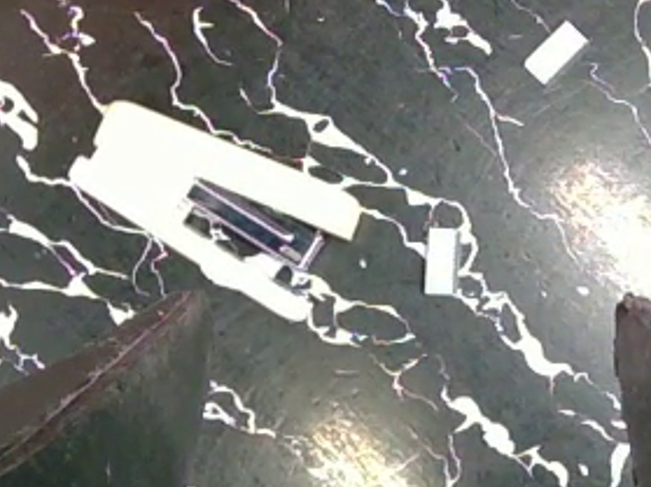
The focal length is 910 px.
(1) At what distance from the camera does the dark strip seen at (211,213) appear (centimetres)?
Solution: approximately 35.1 centimetres
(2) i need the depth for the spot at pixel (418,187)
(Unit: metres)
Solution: approximately 0.356 metres
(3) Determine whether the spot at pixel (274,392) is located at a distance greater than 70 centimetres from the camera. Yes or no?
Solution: no
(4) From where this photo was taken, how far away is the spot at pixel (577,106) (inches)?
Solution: approximately 13.7 inches
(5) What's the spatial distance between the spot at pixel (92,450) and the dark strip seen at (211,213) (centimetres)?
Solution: approximately 25.2 centimetres
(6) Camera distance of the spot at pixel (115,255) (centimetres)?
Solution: approximately 37.3 centimetres
